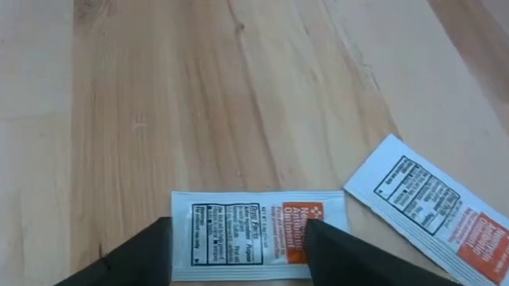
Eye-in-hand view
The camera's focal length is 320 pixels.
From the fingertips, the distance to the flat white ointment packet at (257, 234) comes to 8 mm.
